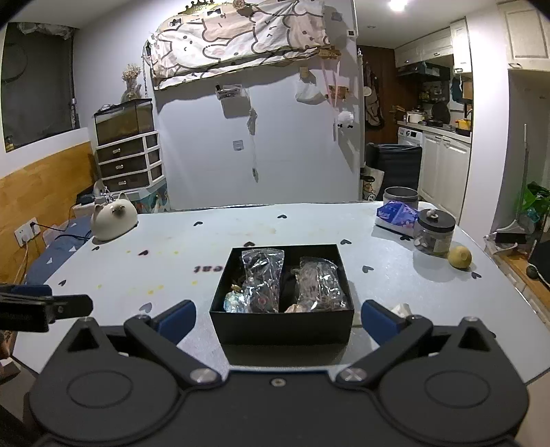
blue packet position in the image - (395, 214)
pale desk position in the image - (171, 268)
